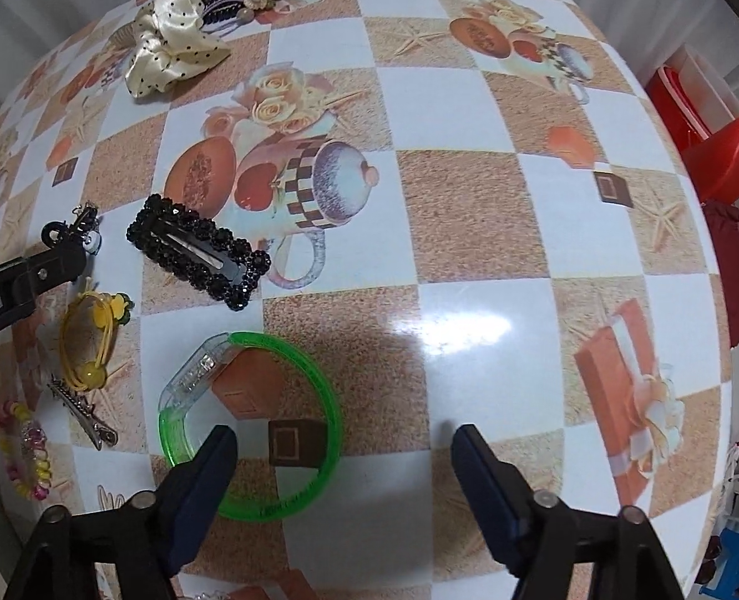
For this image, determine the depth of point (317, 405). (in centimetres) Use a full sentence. The range from the camera to point (317, 405) is 13.0 cm.
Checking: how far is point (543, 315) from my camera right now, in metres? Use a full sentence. Point (543, 315) sits 0.136 m from the camera.
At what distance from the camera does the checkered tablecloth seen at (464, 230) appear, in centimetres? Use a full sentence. In this image, the depth of the checkered tablecloth seen at (464, 230) is roughly 14.4 cm.
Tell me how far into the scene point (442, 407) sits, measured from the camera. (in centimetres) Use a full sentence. The depth of point (442, 407) is 12.9 cm.
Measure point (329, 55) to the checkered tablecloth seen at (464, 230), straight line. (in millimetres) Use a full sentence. A string stretched from point (329, 55) to the checkered tablecloth seen at (464, 230) would measure 138 mm.
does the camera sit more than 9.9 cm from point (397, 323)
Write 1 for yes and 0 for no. 1
